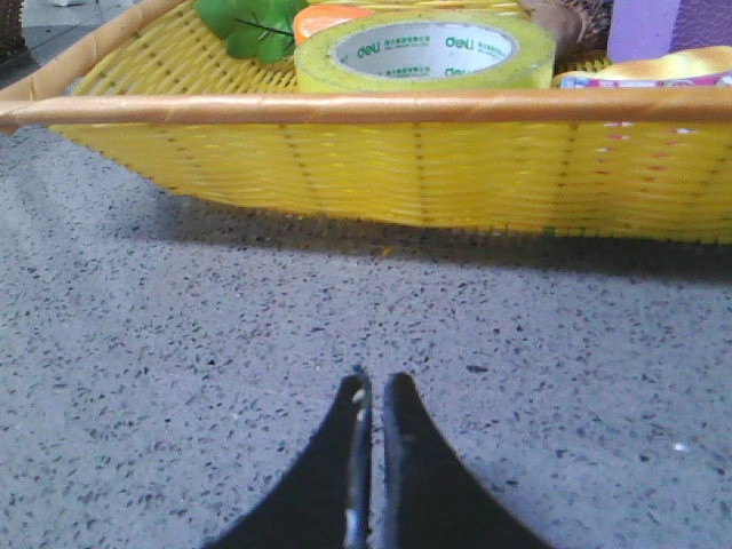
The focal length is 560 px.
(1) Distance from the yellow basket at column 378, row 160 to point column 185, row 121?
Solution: 6.6 centimetres
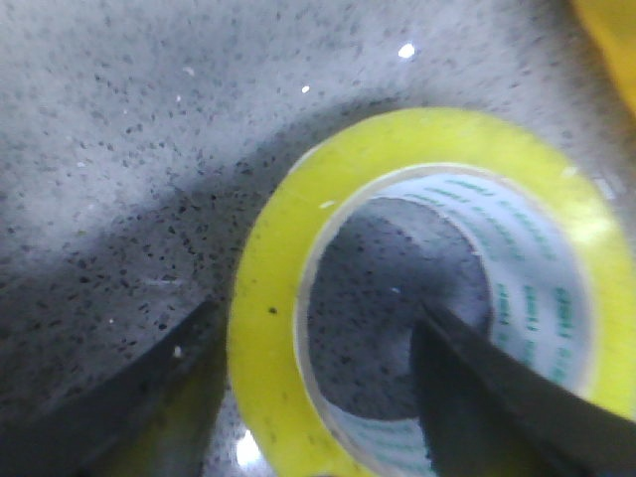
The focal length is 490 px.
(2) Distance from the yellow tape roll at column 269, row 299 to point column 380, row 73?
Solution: 9.7 centimetres
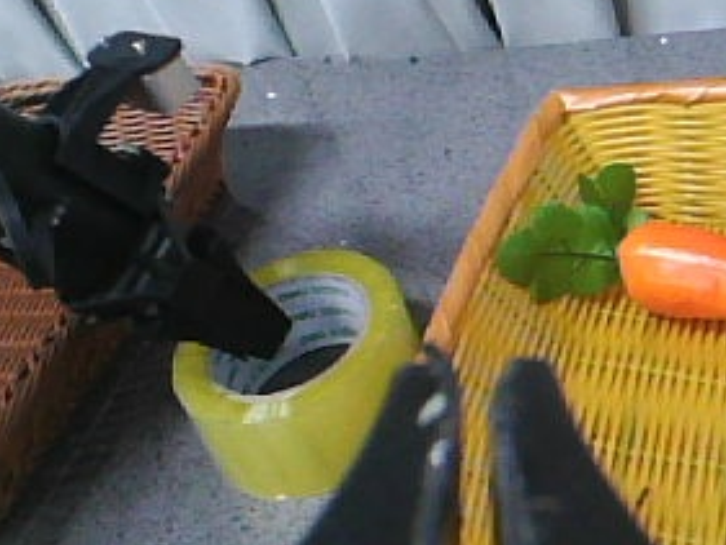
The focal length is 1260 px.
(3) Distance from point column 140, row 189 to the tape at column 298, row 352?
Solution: 12.7 centimetres
